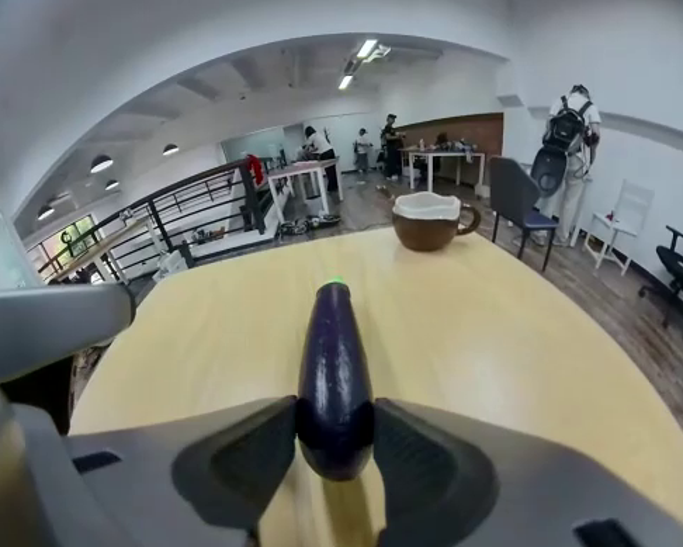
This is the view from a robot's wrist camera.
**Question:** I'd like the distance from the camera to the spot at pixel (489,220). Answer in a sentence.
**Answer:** The depth is 96.7 inches.

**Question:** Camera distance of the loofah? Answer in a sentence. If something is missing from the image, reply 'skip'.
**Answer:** skip

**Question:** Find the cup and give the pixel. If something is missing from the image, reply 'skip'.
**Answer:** (430,222)

